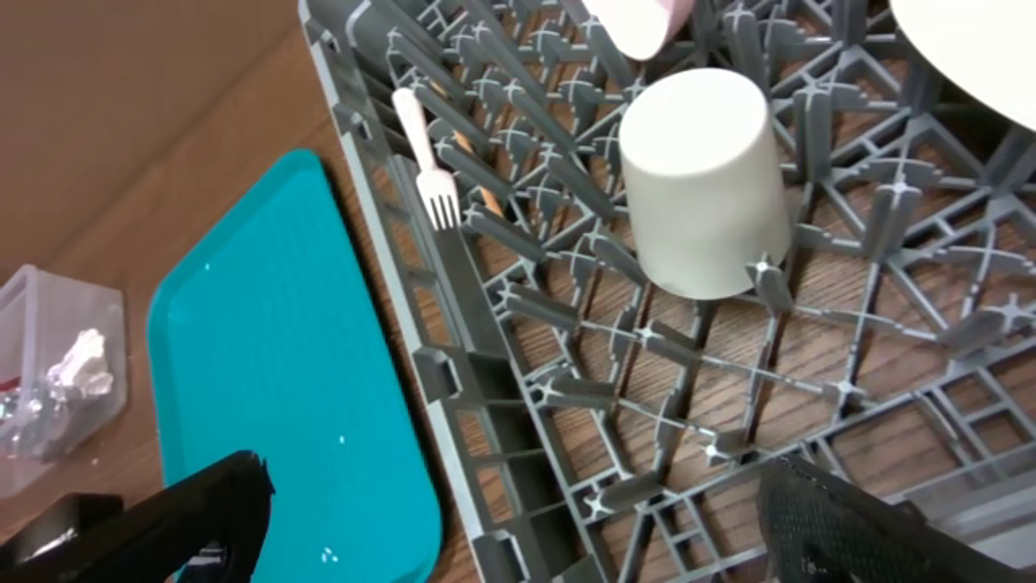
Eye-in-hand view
Operator: Could you tell me how long the upturned cup is in the real world in mm? Roughly is fine. Answer in JSON.
Robot: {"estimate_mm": 102}
Operator: Would you mind estimating how wide the upturned cup is in mm? Roughly is fine. Answer in JSON.
Robot: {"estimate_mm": 61}
Operator: Identify the one closer to the camera: the flat teal serving tray or the upturned cup. Answer in JSON.
Robot: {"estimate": "upturned cup"}
